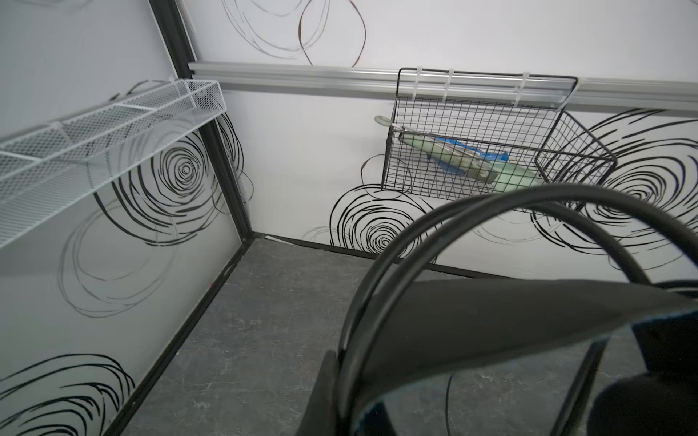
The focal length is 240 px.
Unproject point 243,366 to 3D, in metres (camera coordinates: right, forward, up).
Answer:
(-0.202, 0.475, -0.265)

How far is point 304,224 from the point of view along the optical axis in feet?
2.381

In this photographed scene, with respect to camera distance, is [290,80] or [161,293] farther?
[161,293]

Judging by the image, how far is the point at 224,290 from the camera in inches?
23.63

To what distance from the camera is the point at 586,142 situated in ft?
1.382

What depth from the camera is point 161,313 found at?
53.0 cm

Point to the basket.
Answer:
(426, 181)

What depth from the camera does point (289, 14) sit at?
0.423 m

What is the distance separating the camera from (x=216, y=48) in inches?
19.12

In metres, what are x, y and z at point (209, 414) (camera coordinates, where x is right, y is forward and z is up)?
(-0.237, 0.420, -0.311)

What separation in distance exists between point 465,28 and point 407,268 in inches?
17.84

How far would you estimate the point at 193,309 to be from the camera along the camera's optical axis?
2.008ft

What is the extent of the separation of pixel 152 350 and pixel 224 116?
51.2 centimetres

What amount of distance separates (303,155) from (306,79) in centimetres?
17.3

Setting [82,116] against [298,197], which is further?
[298,197]

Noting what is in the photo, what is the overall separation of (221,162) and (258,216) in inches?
7.51

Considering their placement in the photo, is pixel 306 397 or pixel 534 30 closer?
pixel 534 30

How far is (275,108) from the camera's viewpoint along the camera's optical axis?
21.17 inches
